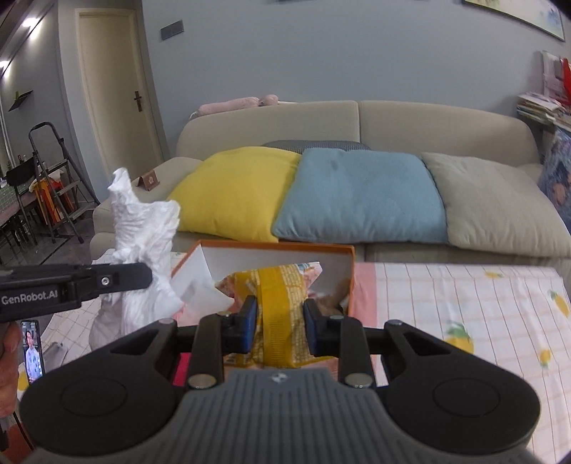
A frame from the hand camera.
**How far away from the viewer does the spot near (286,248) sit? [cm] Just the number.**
45.4

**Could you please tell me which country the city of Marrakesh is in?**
Morocco

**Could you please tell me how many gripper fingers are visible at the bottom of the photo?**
There are two gripper fingers.

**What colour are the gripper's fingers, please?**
Black

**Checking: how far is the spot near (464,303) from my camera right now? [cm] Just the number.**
40.6

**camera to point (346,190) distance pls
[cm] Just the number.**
61.7

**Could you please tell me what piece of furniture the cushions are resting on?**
The sofa

